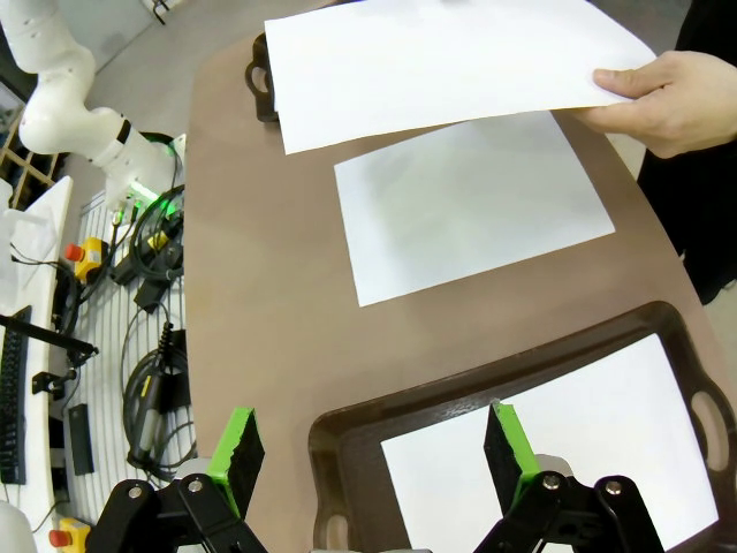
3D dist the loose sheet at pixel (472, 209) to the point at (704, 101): 29.1 centimetres
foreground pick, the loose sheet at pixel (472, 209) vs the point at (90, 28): the loose sheet at pixel (472, 209)
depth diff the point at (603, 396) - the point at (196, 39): -254.6 centimetres
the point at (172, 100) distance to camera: 258.0 centimetres
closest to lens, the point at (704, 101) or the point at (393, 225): the point at (704, 101)
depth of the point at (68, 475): 67.9 centimetres
